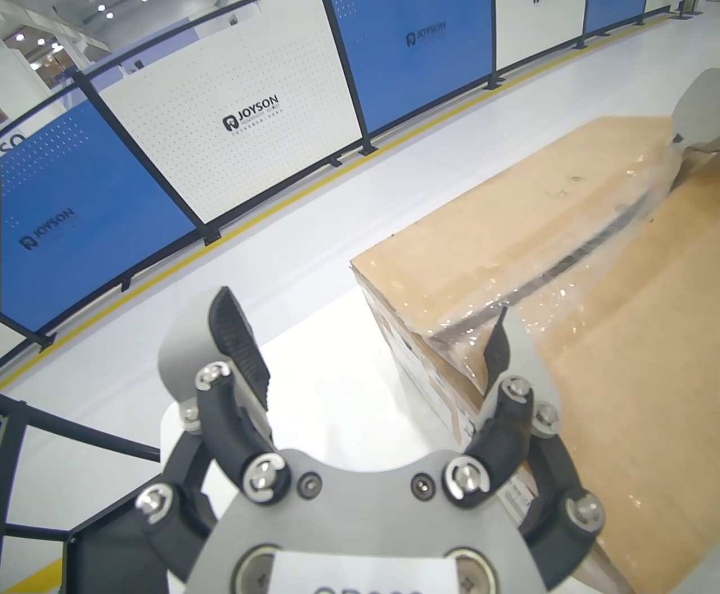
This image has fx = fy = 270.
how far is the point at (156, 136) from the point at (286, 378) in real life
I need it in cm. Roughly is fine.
208 centimeters.
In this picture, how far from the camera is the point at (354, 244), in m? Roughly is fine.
1.58 meters.
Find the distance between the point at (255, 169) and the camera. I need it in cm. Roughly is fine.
204 centimeters.
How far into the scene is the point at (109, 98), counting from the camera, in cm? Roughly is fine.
139 centimeters.
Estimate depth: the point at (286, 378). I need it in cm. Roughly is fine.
36 centimeters.
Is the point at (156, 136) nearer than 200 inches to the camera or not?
Yes.
